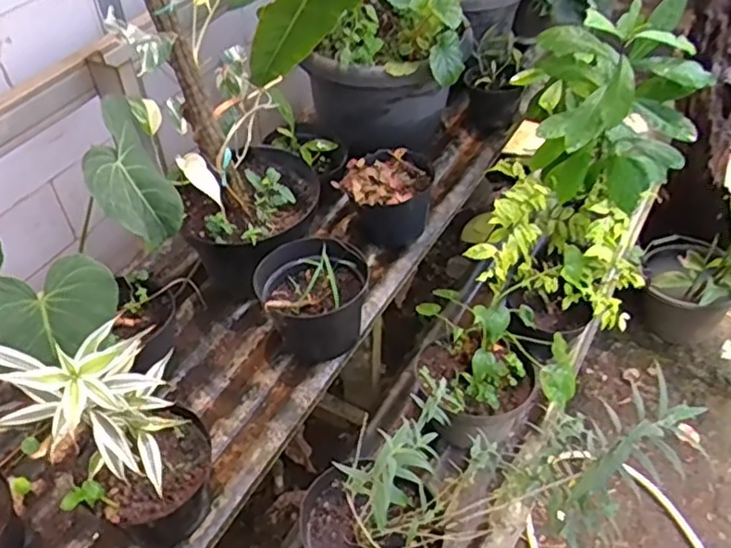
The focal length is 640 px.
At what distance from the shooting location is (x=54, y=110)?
1077 mm

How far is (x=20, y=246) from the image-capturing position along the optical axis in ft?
5.173

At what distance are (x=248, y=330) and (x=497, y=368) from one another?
0.503m

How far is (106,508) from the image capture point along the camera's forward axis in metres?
0.803

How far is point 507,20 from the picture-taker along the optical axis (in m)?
1.598

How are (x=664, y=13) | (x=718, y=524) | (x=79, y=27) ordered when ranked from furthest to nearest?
(x=718, y=524)
(x=79, y=27)
(x=664, y=13)

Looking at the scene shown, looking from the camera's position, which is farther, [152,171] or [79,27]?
[79,27]

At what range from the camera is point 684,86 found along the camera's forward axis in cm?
128.2

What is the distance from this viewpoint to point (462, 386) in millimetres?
1264

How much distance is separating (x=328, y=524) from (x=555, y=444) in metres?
0.394

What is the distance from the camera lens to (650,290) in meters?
2.088

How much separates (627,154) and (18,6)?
1.361 metres

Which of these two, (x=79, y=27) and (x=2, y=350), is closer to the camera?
(x=2, y=350)

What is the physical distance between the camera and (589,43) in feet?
4.103

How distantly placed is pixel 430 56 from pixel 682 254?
135.4 cm

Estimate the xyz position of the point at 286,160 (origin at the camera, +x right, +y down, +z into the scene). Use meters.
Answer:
(-0.152, -0.214, 1.214)

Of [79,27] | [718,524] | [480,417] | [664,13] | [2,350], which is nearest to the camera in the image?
[2,350]

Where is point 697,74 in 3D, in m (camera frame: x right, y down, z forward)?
(0.615, -0.371, 1.262)

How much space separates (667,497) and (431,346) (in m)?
0.943

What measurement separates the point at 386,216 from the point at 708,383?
138.2cm

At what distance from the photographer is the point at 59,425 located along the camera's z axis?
62.8 centimetres

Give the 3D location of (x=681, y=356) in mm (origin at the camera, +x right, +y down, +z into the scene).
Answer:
(1013, 269, 2139)
